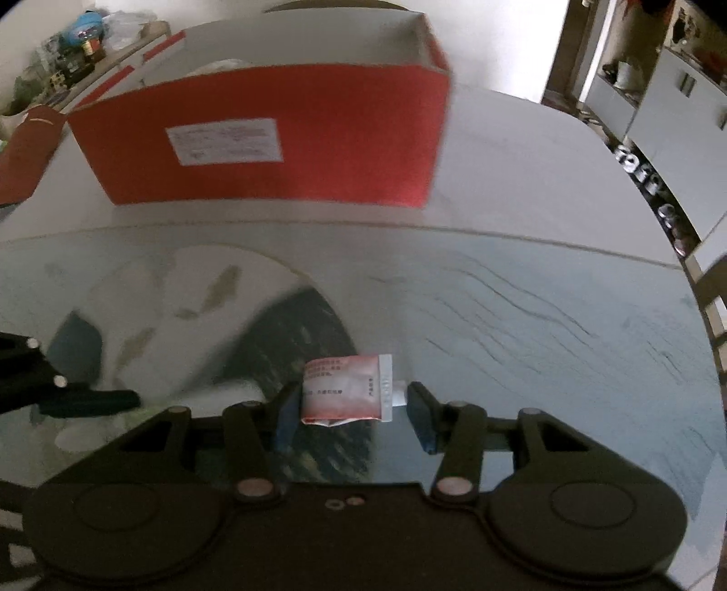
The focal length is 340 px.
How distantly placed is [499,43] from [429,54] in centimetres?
97.9

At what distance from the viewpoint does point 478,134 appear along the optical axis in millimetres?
295

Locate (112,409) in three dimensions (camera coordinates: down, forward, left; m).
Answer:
(0.052, 0.140, 0.130)

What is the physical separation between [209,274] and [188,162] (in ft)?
0.285

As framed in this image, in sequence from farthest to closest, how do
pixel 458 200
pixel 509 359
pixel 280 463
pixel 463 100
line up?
1. pixel 463 100
2. pixel 458 200
3. pixel 509 359
4. pixel 280 463

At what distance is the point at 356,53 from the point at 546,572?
41.1 cm

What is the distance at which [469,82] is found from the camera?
908mm

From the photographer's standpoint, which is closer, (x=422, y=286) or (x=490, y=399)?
(x=490, y=399)

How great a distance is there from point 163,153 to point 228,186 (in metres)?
0.058

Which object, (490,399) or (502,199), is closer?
(490,399)

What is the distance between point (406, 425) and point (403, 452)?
0.014 metres

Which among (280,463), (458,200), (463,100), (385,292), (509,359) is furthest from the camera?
(463,100)

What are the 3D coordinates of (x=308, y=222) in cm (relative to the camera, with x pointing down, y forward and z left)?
(-6.1, 22.8, 3.3)

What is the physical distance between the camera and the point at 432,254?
21.5 centimetres

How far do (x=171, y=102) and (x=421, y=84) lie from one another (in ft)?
0.492

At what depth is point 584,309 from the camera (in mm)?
195

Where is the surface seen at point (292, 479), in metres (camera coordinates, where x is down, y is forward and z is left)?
(0.081, 0.147, 0.031)

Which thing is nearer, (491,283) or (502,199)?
(491,283)

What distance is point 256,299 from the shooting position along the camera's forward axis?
19.7 centimetres

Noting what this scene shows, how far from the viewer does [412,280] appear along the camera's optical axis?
8.06 inches

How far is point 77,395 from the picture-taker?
123 mm

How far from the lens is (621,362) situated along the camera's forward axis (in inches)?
6.90

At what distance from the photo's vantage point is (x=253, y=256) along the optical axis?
214 millimetres
